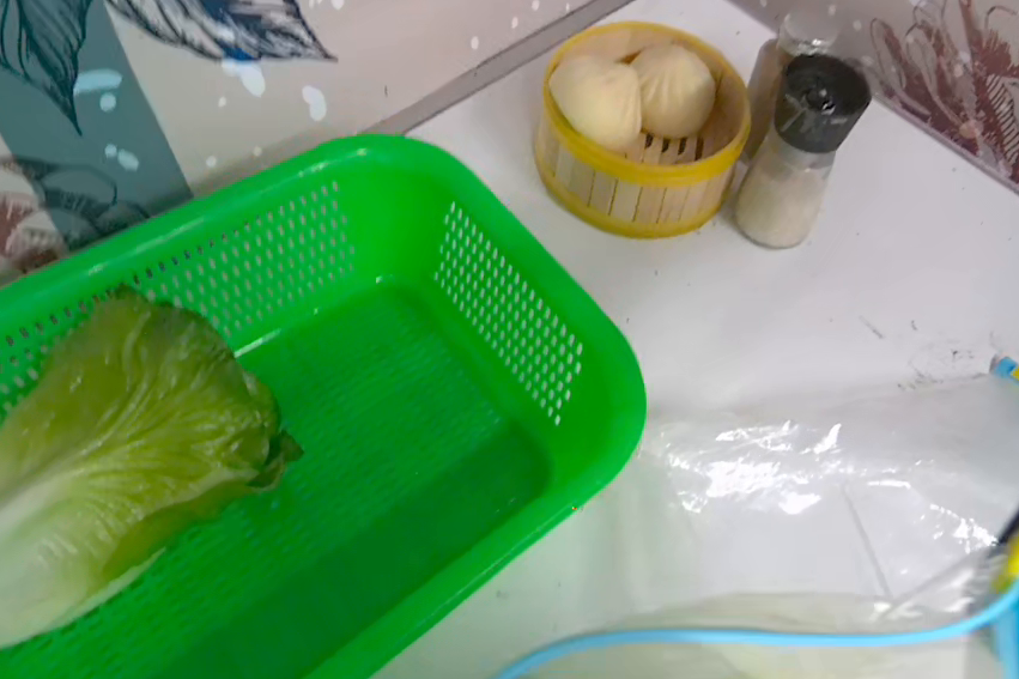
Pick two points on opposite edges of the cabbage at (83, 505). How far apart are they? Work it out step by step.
Real size ≈ 9.6 cm
Opposite edges: (15, 406), (134, 577)
Apparent size = √((134 − 15)² + (577 − 406)²) = 208 px
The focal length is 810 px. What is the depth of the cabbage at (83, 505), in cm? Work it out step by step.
Distance from the camera = focal length × real size / apparent size = 810 × 9.6 / 208 = 37.4 cm
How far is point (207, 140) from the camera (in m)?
0.587
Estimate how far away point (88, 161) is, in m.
0.527
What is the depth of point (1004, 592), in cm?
13.8
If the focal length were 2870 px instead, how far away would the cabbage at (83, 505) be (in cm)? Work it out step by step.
Distance from the camera = focal length × real size / apparent size = 2870 × 9.6 / 208 = 132.5 cm
